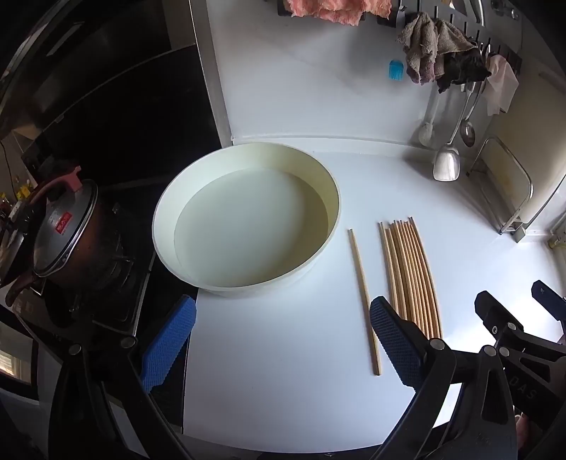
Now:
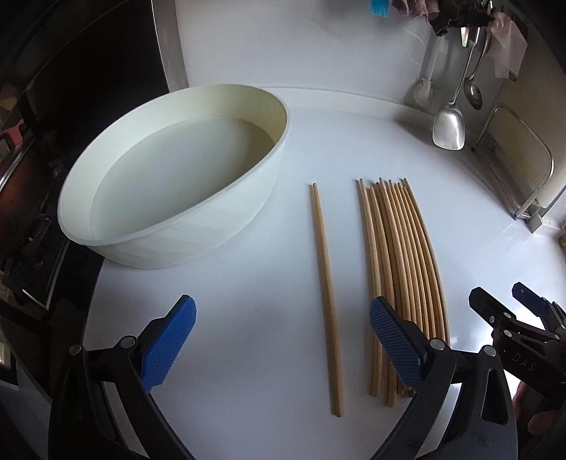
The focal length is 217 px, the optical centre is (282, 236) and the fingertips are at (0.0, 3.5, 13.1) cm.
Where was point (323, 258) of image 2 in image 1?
[363, 288]
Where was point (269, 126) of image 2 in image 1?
[315, 183]
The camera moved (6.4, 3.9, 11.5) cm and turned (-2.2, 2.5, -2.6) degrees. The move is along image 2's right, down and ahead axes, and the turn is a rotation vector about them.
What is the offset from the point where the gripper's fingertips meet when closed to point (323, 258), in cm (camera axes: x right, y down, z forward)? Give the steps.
In image 1: (363, 288)
Lens distortion: too large to triangulate
Depth ≈ 18.0 cm
Right of the camera = (x - centre x) * depth / focal length = (323 - 282) * 18.0 / 217 = 3.4 cm
Down from the camera = (y - centre y) * depth / focal length = (258 - 236) * 18.0 / 217 = 1.8 cm
Offset = (right, down, depth) - fingertips = (3.4, 1.8, 18.0) - (0.0, 3.5, 13.1) = (3.4, -1.7, 4.9) cm
Would the fingertips close on that exact spot? no
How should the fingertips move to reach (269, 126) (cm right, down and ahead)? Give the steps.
In image 1: (315, 183)
Lens distortion: too large to triangulate
Depth ≈ 25.5 cm
Right of the camera ≈ -1.7 cm
Down from the camera ≈ -14.2 cm
Offset = (right, down, depth) - fingertips = (-1.7, -14.2, 25.5) - (0.0, 3.5, 13.1) = (-1.7, -17.7, 12.4) cm
Would the fingertips close on that exact spot? no
